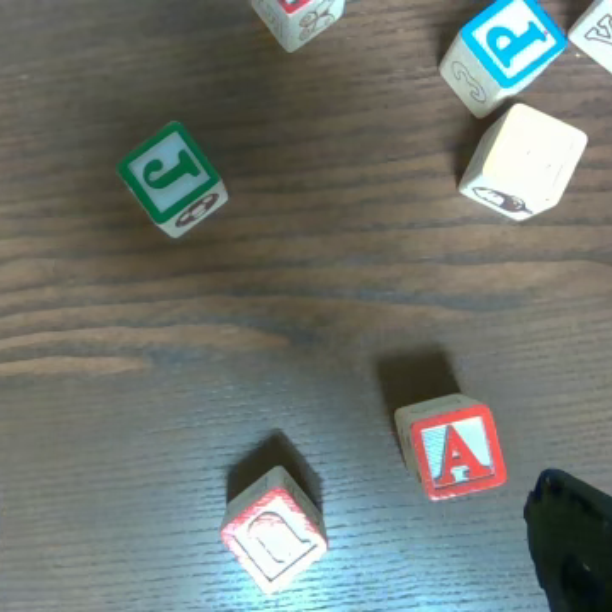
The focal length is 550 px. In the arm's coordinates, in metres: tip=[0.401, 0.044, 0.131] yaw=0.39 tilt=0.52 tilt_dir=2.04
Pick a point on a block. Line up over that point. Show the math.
Block: at (507, 45)
Going straight down, the gripper lands at: (265, 409)
Error right in the picture: about 0.090 m
Error up in the picture: about 0.139 m
Picture right, in the arm's axes = (cos(yaw), sin(yaw)) = (cos(0.39), sin(0.39)) = (0.925, 0.380)
Picture up, in the arm's axes = (-sin(yaw), cos(yaw)) = (-0.380, 0.925)
Move = error right * picture right + error up * picture up = 0.090 * (0.925, 0.380) + 0.139 * (-0.380, 0.925) = (0.030, 0.163) m
New position = tip + move = (0.401, 0.044) + (0.030, 0.163) = (0.431, 0.207) m
Distance to move = sqrt(0.030^2 + 0.163^2) = 0.166 m
Lined up to begin with (within 0.02 m)? 0.166 >= 0.02, so no
